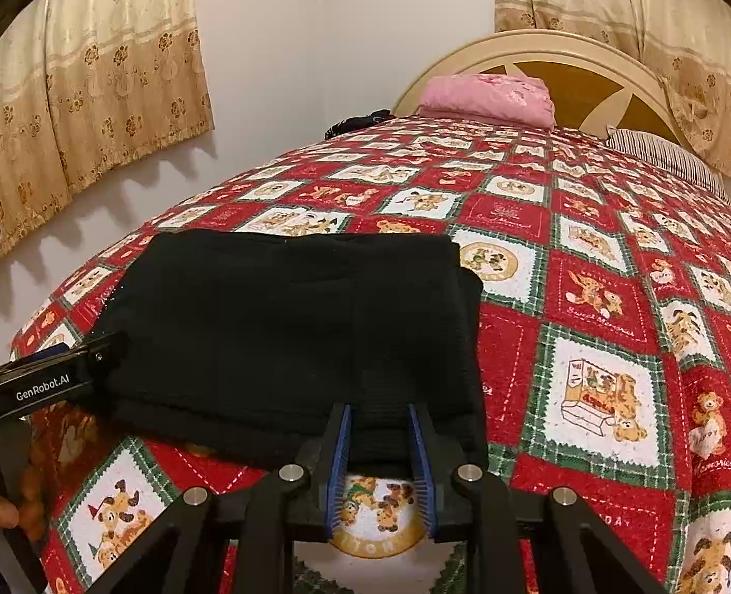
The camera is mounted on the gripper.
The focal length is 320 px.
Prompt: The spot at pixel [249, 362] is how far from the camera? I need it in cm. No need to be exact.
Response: ~15 cm

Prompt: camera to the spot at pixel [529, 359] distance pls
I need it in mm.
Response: ~162 mm

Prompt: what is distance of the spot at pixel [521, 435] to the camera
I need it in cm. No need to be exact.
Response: ~13 cm

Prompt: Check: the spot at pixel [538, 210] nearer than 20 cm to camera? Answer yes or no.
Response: no

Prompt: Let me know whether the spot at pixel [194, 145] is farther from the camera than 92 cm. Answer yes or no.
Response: yes

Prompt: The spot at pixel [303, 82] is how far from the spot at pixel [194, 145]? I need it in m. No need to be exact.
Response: ~0.85 m

